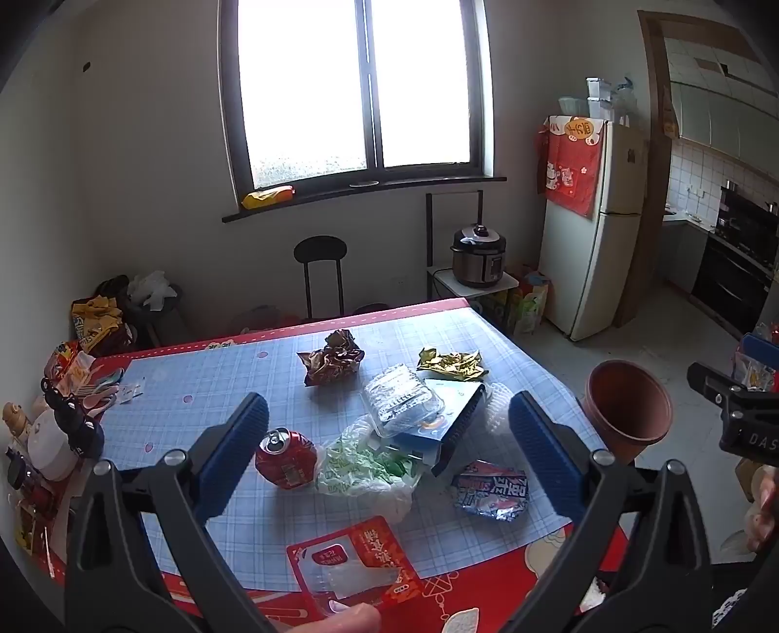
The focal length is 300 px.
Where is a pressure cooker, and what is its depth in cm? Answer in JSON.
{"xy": [477, 249], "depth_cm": 135.5}
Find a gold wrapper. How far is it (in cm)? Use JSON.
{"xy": [458, 365], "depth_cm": 57.2}
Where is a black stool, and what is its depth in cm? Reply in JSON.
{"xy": [320, 247], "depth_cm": 128.2}
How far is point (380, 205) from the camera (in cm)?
146.0
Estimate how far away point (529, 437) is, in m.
0.091
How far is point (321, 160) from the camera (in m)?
1.371
